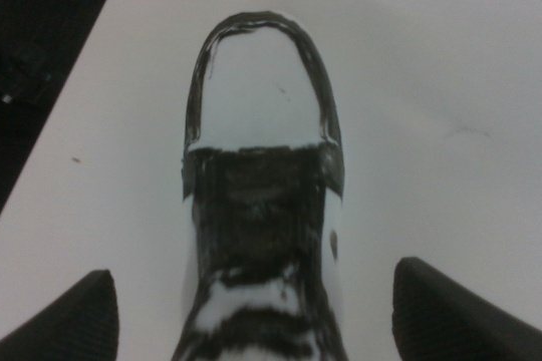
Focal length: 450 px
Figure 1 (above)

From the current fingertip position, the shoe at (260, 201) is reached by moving 0.1 cm left, 2.5 cm up and 0.2 cm forward.
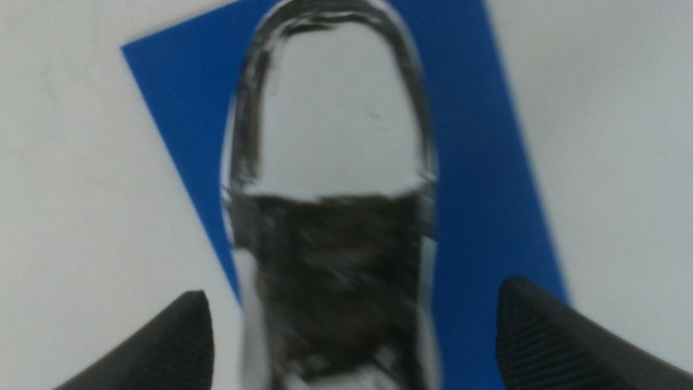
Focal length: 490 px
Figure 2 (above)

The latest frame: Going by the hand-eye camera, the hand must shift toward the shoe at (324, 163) up.
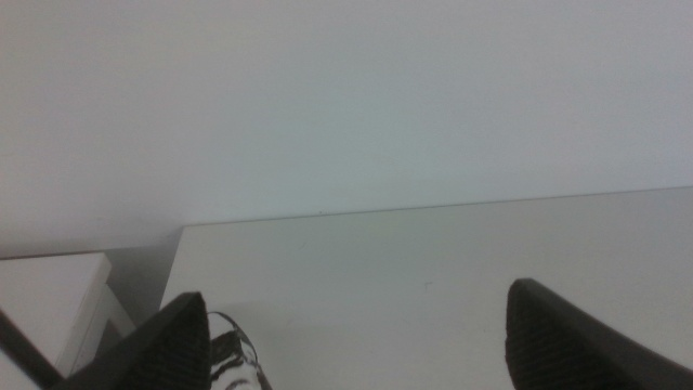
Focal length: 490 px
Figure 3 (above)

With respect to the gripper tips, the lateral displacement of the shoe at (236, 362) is 9.3 cm left.
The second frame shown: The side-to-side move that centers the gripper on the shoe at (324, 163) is 0.9 cm left.
